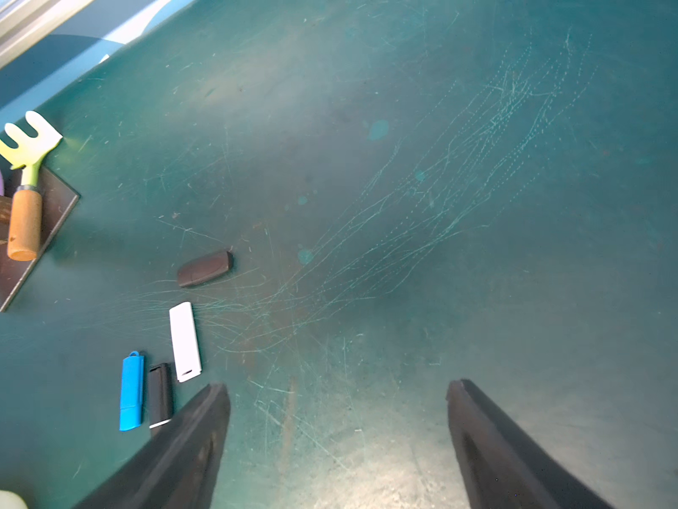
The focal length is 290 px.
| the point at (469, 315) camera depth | 0.196 m. |
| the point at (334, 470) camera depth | 0.193 m. |
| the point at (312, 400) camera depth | 0.208 m. |
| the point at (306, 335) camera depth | 0.220 m. |
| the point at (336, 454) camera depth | 0.195 m. |
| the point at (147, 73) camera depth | 0.361 m. |
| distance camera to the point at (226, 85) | 0.316 m. |
